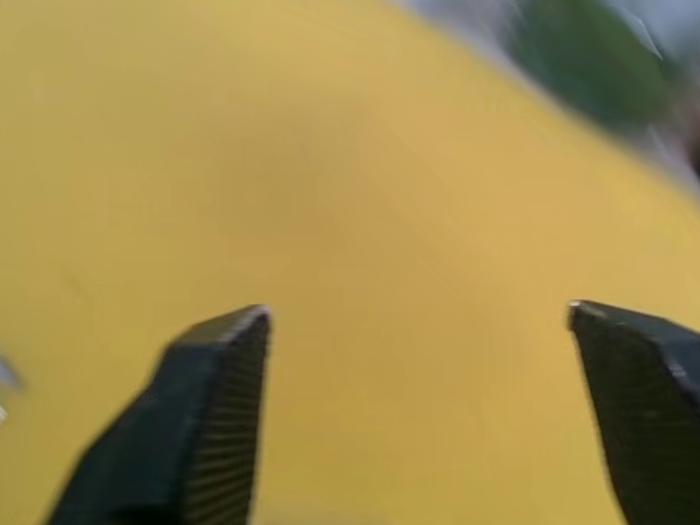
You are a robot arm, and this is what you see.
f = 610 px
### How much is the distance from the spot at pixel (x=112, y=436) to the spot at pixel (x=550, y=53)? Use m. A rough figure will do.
approx 0.40 m

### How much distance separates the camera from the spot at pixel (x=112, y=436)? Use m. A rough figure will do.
It's 0.06 m away.

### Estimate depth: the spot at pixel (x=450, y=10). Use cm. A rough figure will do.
Depth: 41 cm.

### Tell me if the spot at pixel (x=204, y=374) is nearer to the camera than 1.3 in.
no

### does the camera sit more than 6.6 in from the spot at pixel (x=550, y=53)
yes

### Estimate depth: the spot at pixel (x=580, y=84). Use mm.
The camera is 386 mm from the spot at pixel (x=580, y=84).

